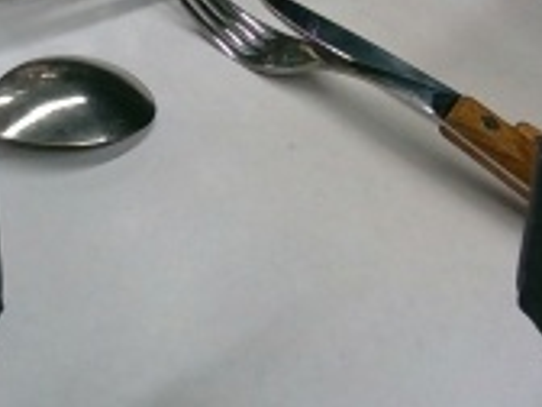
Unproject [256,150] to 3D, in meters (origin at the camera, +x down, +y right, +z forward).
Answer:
(-0.016, -0.005, 0.203)

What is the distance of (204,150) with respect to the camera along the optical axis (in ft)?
0.65

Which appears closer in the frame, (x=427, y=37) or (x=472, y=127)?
(x=472, y=127)

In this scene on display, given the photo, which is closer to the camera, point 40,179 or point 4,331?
point 4,331

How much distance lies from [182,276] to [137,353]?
2.3 cm

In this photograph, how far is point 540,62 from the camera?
0.28 metres

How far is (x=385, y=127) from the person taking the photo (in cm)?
22.5

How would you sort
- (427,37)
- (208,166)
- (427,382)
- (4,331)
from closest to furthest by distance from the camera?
1. (4,331)
2. (427,382)
3. (208,166)
4. (427,37)

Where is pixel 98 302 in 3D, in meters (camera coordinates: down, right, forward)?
(0.022, -0.039, 0.158)

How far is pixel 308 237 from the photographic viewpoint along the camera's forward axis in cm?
18.8

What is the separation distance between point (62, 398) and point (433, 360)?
0.09 m

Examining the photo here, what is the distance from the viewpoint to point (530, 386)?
0.580 feet

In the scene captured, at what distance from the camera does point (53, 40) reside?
0.21m

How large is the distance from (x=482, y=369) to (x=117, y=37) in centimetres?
14.3

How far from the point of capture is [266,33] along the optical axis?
0.24 meters

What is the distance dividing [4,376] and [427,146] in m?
0.14

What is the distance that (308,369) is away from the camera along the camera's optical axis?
0.16 metres

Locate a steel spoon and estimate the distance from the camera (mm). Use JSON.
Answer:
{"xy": [56, 108], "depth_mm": 189}
